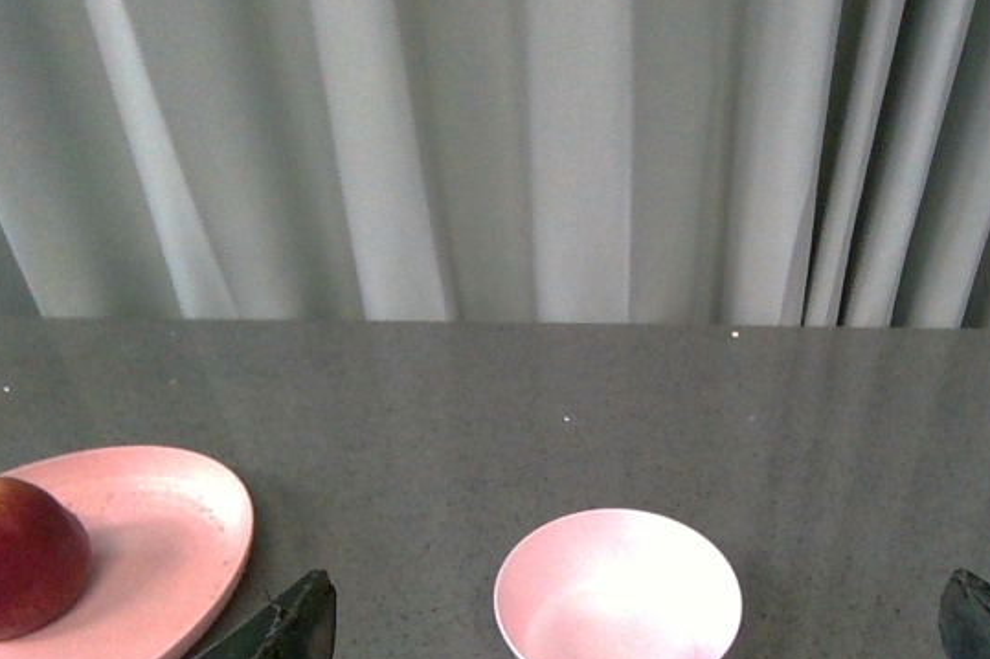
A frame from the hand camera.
Looking at this photo's reflection in a mirror, which side of the picture is the apple on, left or right?
A) left
B) right

B

To set a sponge in the opposite half of the image from the apple, should the robot put it in the right or left half?
A) left
B) right

B

